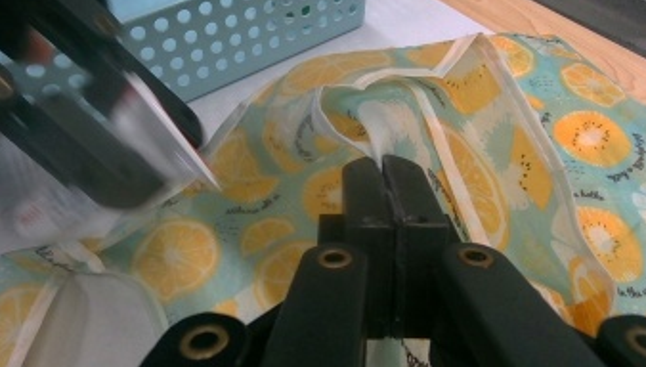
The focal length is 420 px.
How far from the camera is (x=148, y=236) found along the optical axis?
0.241m

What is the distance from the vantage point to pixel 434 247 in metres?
0.079

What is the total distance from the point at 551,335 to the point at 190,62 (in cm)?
28.2

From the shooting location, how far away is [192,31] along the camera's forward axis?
27.1 centimetres

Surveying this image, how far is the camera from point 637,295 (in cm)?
20.8

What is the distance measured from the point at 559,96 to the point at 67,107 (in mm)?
298

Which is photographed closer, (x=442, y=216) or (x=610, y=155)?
(x=442, y=216)

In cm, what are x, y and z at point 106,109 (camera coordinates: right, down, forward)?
(-6.4, -2.2, 12.5)

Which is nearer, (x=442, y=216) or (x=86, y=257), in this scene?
(x=442, y=216)

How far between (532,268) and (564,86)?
16.3 cm

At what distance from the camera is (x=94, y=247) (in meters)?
0.228

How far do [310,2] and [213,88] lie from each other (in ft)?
0.320

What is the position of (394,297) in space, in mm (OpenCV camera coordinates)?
(14, 22, 82)

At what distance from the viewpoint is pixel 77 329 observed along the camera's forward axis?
220 mm

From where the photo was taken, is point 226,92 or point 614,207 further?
point 226,92

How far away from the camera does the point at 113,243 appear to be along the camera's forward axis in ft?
0.767

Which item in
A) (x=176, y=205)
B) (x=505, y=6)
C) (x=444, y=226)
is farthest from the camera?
(x=505, y=6)

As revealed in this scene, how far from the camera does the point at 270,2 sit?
28.9cm

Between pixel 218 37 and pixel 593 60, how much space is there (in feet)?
1.032

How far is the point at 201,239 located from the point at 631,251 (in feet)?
0.788

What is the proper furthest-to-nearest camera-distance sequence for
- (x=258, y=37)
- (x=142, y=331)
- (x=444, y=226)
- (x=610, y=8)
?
(x=610, y=8)
(x=258, y=37)
(x=142, y=331)
(x=444, y=226)

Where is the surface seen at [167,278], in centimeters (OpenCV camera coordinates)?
(-8.4, 5.1, 22.9)

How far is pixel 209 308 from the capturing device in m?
0.220
